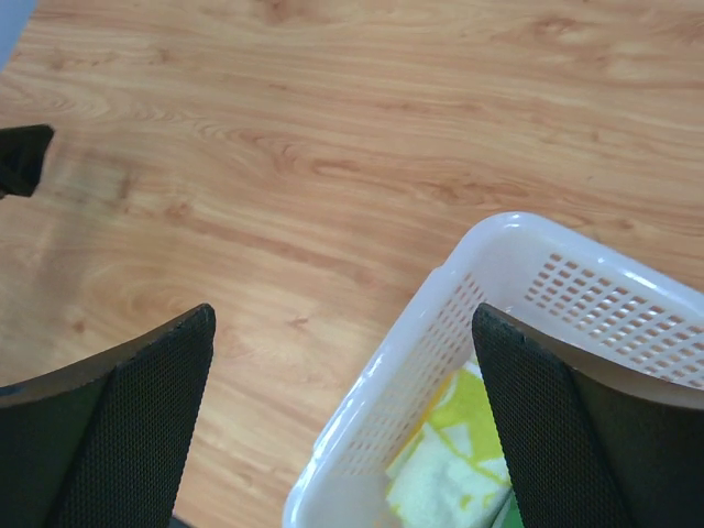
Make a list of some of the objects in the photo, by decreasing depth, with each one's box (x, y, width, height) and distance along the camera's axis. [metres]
white plastic basket: [283, 213, 421, 315]; 0.288 m
yellow and white cloth: [386, 362, 124, 166]; 0.277 m

